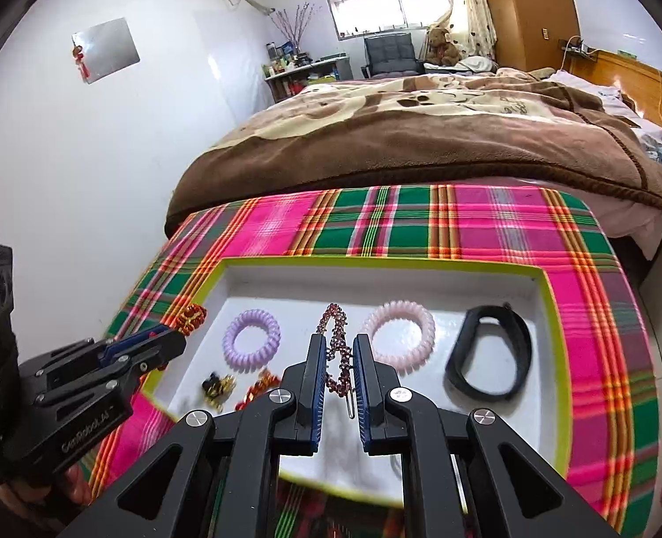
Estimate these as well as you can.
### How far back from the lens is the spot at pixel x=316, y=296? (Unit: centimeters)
About 22.6 cm.

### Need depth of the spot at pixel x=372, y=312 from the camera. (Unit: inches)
About 7.9 in.

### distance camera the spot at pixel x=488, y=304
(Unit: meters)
About 0.156 m.

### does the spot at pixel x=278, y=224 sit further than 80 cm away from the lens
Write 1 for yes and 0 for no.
0

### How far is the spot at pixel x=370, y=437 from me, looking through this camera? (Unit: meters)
About 0.062 m.

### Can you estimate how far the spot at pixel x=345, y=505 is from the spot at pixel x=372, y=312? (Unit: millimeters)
About 138 mm.

